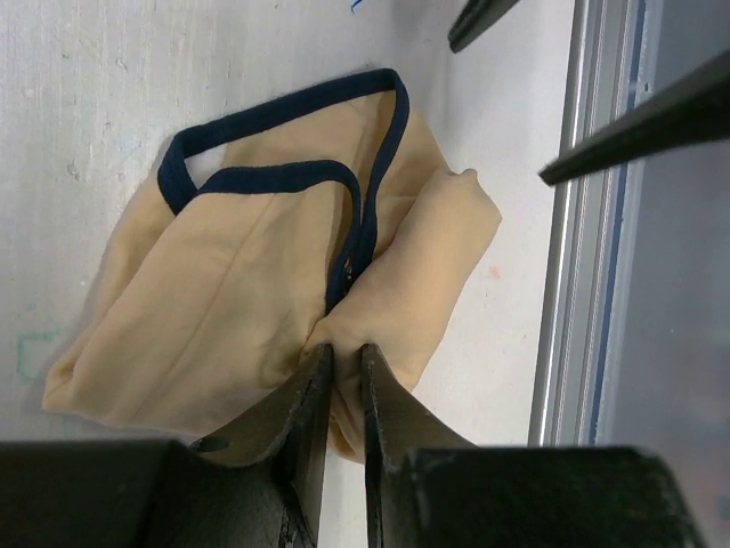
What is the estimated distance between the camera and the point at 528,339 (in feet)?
0.793

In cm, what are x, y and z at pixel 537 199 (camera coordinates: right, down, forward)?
(8.7, -4.1, 23.2)

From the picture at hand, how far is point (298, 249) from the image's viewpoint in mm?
135

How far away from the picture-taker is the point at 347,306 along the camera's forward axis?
0.139 metres

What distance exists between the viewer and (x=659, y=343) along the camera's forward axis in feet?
1.135

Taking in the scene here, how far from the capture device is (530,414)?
0.252 metres

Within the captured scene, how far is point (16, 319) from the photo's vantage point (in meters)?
0.103

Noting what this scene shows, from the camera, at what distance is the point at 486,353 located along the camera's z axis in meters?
0.218

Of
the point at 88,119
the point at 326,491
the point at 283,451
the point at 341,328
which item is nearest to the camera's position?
the point at 283,451

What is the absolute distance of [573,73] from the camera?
0.786 ft

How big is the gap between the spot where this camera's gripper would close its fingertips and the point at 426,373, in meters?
0.057

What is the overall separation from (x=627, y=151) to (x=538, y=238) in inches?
5.01

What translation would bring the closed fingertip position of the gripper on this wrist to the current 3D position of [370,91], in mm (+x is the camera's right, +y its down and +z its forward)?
(7, -88, 5)

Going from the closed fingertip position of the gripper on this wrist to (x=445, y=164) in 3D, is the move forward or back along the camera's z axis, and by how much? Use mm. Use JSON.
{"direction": "forward", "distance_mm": 22}

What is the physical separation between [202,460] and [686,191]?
0.418 m

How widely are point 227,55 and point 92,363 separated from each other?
0.294ft

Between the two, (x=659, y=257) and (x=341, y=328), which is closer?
(x=341, y=328)

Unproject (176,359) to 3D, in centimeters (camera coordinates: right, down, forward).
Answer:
(-4.9, 2.0, 11.1)

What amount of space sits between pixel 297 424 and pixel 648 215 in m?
0.315

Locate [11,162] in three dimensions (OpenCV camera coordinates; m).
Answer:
(-0.081, -0.026, 0.099)

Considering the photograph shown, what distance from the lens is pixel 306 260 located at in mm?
138

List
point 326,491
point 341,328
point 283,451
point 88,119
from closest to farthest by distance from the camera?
point 283,451 → point 88,119 → point 341,328 → point 326,491

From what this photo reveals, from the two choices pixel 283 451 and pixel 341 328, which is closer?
pixel 283 451

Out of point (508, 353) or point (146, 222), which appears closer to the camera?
point (146, 222)

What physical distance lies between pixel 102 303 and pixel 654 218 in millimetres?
342

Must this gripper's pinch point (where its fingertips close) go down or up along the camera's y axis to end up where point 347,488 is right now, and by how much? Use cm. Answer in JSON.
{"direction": "down", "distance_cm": 5.7}

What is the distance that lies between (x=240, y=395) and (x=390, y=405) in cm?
5.0
